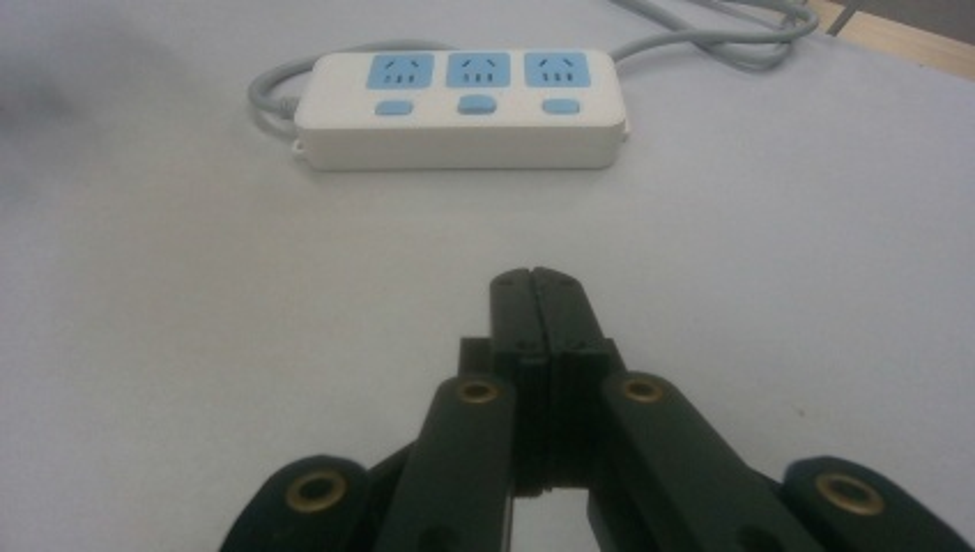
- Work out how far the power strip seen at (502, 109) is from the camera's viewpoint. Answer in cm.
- 25.0 centimetres.
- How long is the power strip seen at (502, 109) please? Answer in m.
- 0.164 metres.
